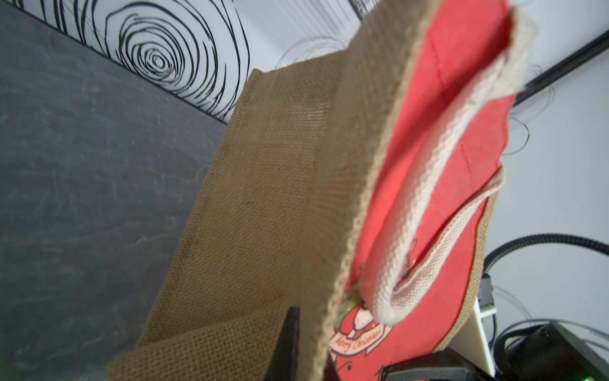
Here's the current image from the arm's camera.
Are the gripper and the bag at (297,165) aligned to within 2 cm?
no
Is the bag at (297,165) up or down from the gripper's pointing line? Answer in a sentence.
For pointing at the bag at (297,165), the required vertical shift in the end effector's frame is up.
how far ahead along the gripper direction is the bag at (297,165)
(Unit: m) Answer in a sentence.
The approach-axis offset between the TCP and the bag at (297,165) is 0.070 m.
